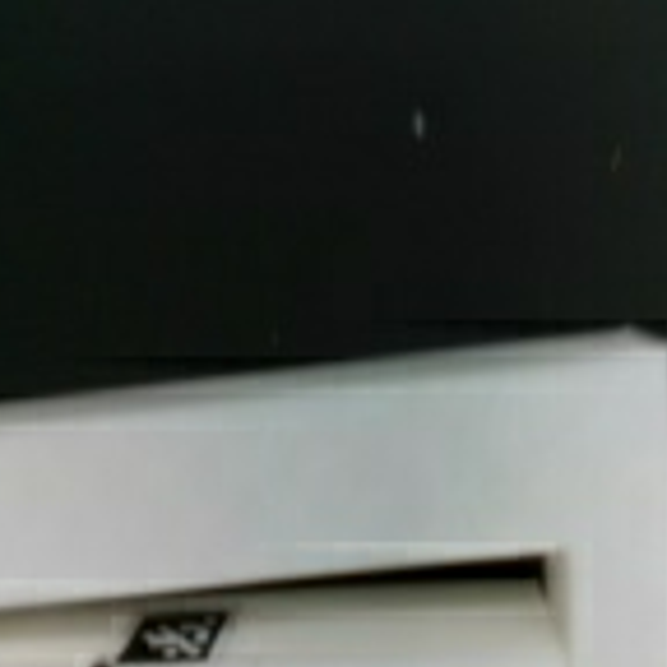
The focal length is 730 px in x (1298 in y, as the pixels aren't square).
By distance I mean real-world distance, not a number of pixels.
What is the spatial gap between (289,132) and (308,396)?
1.68 inches

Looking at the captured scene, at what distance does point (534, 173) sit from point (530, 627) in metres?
0.057

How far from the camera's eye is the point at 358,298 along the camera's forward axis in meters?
0.166

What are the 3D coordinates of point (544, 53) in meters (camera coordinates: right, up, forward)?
(0.046, 0.035, 0.159)

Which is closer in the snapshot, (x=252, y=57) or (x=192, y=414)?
(x=192, y=414)

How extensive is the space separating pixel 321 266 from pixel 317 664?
0.171ft

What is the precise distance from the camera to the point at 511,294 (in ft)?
0.532

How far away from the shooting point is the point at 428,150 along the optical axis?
0.162m

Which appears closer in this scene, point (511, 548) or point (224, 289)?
point (511, 548)

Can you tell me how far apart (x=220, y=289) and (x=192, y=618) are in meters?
0.044

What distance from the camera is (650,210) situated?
0.518 feet

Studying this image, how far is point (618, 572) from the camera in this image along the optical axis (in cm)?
13.4

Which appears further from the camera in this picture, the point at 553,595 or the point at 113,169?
the point at 113,169

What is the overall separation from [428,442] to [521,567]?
26 millimetres

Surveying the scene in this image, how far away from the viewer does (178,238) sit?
17.0cm

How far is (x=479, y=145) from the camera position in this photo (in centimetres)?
16.1

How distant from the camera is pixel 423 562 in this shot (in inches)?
5.52

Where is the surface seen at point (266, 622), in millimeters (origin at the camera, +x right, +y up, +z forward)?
(-13, -32, 145)

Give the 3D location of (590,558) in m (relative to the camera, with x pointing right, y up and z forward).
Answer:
(0.048, -0.024, 0.134)

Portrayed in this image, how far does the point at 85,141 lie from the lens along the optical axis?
0.171 metres

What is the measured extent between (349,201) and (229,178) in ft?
0.090
